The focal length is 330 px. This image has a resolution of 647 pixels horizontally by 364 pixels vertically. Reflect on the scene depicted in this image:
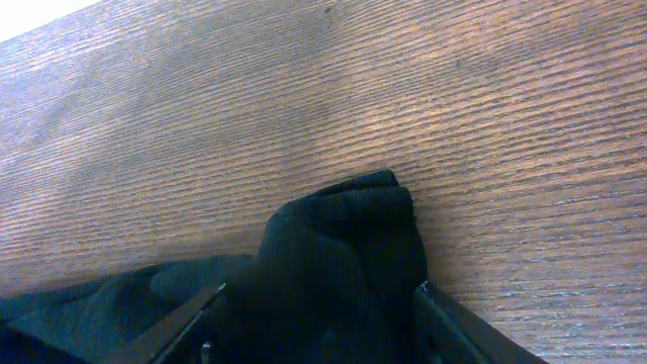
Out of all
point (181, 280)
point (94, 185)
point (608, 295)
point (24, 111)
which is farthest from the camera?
point (24, 111)

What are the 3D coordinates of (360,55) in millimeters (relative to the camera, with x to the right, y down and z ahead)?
(16, -49, 129)

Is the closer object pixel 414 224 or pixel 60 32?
pixel 414 224

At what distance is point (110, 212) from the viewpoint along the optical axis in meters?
0.148

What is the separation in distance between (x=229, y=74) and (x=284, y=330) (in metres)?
0.108

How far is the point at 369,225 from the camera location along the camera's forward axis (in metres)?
0.108

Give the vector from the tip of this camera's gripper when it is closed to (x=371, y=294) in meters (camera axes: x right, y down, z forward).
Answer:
(0.016, 0.001, 0.008)

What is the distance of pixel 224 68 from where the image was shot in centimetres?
14.8

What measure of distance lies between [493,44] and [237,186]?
108 mm

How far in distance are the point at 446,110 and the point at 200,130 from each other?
0.331 ft

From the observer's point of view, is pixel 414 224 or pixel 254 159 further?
pixel 254 159

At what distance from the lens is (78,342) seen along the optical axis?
0.135 m

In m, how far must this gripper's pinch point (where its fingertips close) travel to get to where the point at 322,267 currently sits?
0.013

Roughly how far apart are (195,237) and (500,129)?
0.387 feet

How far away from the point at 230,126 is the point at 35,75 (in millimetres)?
146

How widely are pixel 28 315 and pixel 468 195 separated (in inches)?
7.53

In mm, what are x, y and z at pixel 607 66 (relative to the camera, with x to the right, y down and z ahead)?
(89, -36, 101)

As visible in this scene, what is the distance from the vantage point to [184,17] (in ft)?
0.542

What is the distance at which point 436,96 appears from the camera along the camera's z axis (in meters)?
0.115

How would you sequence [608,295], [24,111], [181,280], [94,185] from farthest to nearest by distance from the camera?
[24,111] > [94,185] > [181,280] > [608,295]

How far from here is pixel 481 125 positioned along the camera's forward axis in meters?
0.108

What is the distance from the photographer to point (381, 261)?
10.5 centimetres

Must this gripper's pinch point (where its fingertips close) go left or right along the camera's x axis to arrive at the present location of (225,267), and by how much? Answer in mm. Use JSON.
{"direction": "left", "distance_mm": 34}

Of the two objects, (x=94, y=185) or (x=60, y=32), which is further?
(x=60, y=32)

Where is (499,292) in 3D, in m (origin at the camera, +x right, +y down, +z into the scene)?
(0.052, 0.033, 0.095)

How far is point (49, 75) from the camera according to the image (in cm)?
18.8

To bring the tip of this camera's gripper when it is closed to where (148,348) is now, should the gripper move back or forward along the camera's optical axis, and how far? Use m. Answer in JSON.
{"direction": "back", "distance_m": 0.037}
